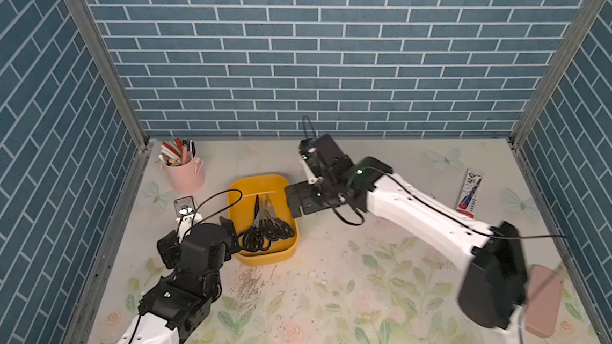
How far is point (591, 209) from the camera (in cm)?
95.2
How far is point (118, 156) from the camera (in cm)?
114.3
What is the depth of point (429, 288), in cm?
93.0
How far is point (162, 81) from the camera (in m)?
1.11
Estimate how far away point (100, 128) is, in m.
1.05
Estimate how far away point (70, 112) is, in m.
0.92
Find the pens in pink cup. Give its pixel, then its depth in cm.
(177, 152), 106.2 cm
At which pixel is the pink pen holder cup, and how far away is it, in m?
(188, 177), 1.071 m
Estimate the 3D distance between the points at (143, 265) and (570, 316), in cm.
100.3
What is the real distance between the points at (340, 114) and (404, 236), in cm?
41.7
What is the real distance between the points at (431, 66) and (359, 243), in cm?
51.6
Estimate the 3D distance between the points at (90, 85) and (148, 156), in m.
0.27
